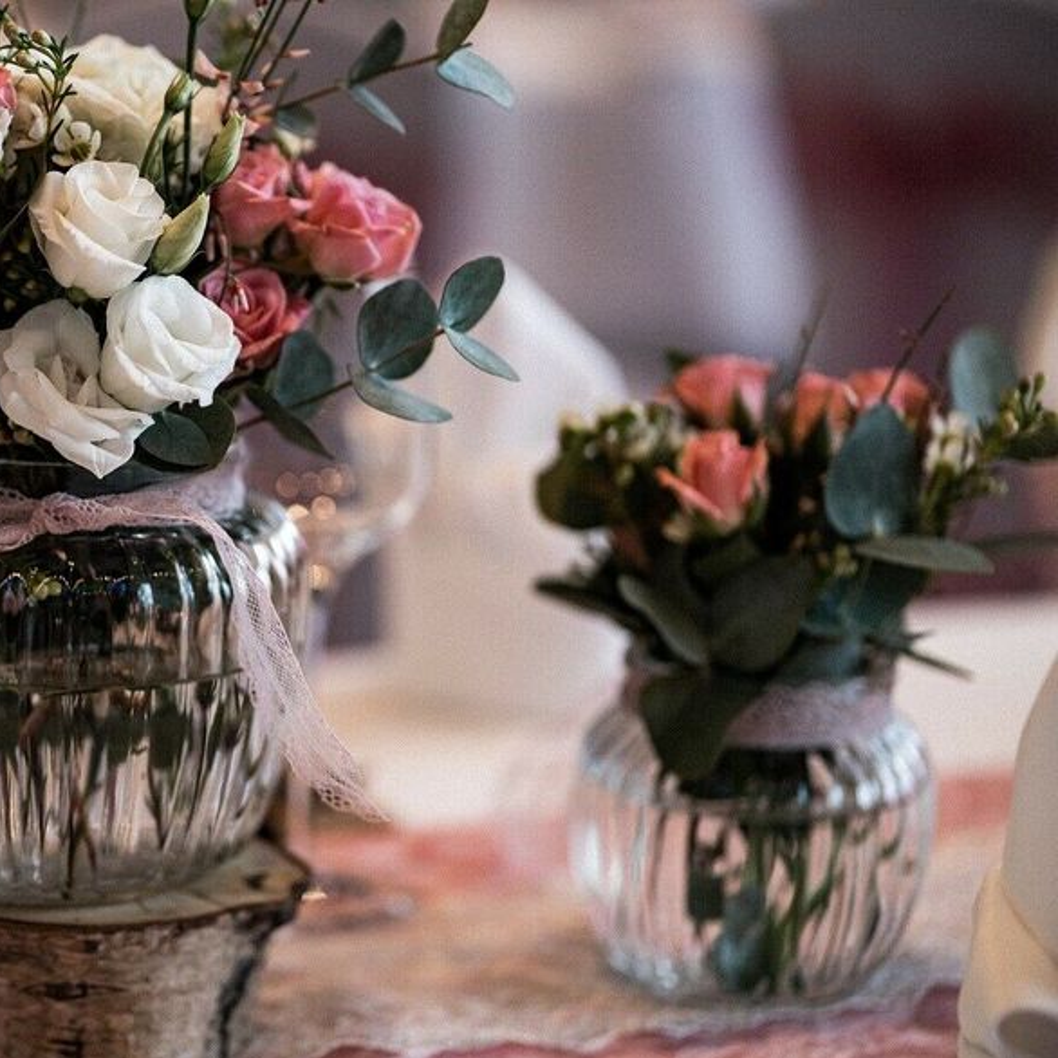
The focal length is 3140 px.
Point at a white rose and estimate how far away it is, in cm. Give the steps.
Location: (62, 387)
Edges: (18, 322), (118, 466)
Size in the image = √((118 - 18)² + (466 - 322)²) = 175 px
Physical size ≈ 5.2 cm
Depth = focal length · physical size / size in the image = 3140 · 5.2 / 175 = 93.3 cm
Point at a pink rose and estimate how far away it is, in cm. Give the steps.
Location: (354, 228)
Edges: (302, 183), (408, 259)
Size in the image = √((408 - 302)² + (259 - 183)²) = 130 px
Physical size ≈ 4.1 cm
Depth = focal length · physical size / size in the image = 3140 · 4.1 / 130 = 99.0 cm
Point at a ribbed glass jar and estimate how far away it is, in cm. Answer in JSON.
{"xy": [71, 686], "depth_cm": 96.5}
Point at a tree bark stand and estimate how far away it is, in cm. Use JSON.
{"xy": [103, 988], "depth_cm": 99.8}
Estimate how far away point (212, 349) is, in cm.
92.8
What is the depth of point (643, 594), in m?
1.081
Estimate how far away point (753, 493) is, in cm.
106.5
